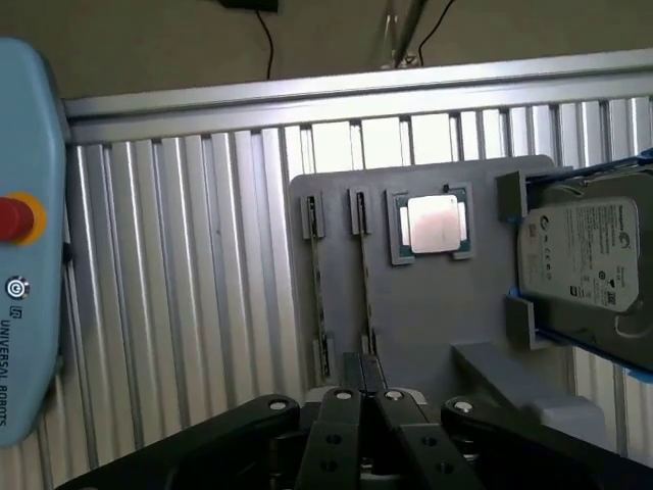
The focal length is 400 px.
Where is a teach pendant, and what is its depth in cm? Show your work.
Position in the image: (26, 255)
Endpoints: (34, 50), (34, 424)
Size in the image = 424 - 50 = 374 px
True size ≈ 27.4 cm
Distance = focal length × true size / size in the image = 400 × 27.4 / 374 = 29.3 cm
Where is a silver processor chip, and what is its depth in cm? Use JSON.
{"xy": [433, 224], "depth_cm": 30.2}
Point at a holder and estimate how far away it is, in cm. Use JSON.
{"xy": [429, 316], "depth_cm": 31.8}
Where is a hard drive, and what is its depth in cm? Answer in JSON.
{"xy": [586, 259], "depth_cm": 23.1}
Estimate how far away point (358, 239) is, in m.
0.317
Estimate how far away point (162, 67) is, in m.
1.178
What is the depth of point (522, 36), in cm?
115.7
